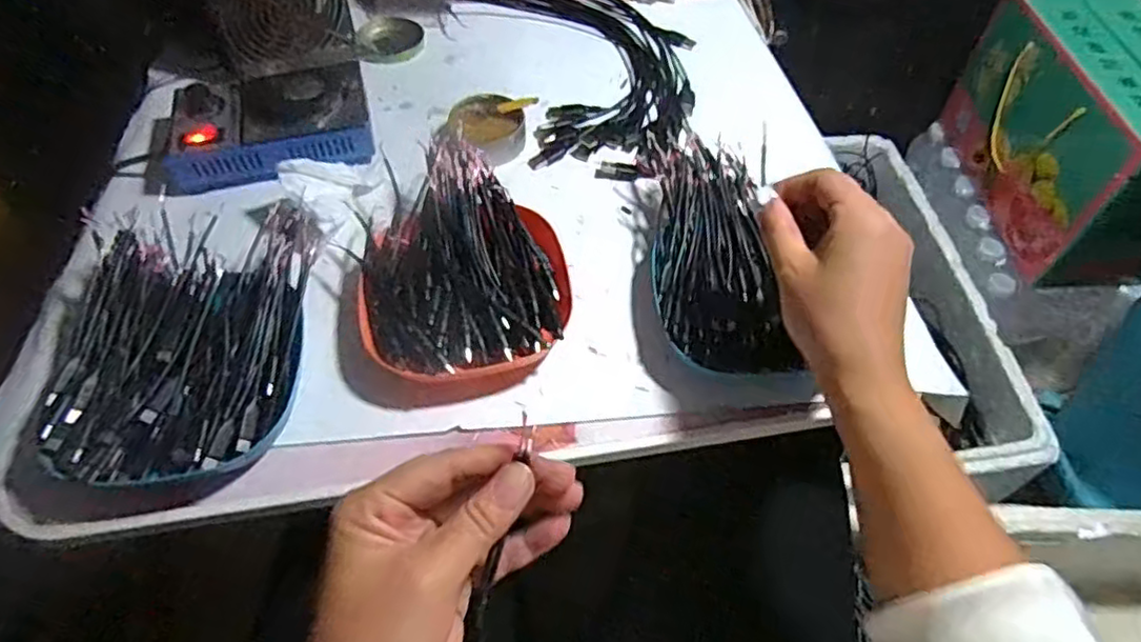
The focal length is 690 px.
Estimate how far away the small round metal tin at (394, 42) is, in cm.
69.5
